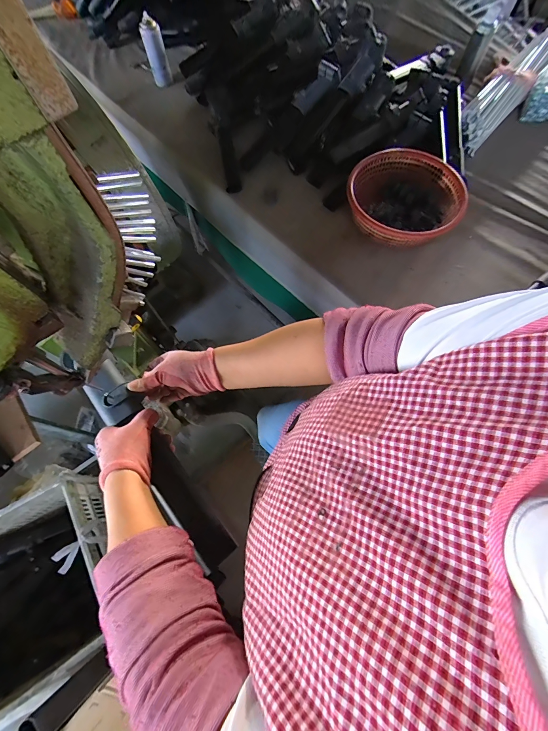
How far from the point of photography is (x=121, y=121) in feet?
3.844

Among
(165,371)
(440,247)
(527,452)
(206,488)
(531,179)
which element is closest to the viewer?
(527,452)

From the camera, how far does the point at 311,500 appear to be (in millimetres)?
245

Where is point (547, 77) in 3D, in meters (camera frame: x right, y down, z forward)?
(0.924, -0.975, 1.041)

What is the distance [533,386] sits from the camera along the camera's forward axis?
6.98 inches

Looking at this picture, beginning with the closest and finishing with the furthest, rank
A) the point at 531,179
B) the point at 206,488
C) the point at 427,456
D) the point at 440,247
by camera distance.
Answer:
the point at 427,456 → the point at 440,247 → the point at 531,179 → the point at 206,488

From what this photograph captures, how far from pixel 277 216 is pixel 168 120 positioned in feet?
1.891

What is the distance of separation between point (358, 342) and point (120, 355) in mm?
544

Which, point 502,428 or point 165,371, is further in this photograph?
point 165,371

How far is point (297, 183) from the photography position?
932mm

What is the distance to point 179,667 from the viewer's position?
9.12 inches

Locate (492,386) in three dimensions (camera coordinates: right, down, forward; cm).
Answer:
(13.6, 1.3, 19.1)

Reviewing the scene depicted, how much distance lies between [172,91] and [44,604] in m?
1.853

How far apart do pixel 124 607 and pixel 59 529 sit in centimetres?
112.6

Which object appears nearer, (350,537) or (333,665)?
(333,665)

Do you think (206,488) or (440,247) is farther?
(206,488)

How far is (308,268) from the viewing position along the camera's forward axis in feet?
2.813

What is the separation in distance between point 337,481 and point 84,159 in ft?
1.976

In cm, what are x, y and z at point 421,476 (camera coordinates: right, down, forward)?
(9.3, 7.1, 19.5)

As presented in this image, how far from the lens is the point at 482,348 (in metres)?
0.203

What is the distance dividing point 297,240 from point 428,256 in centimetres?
36.1

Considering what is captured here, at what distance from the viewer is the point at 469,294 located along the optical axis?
0.837 metres

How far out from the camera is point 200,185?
3.318ft
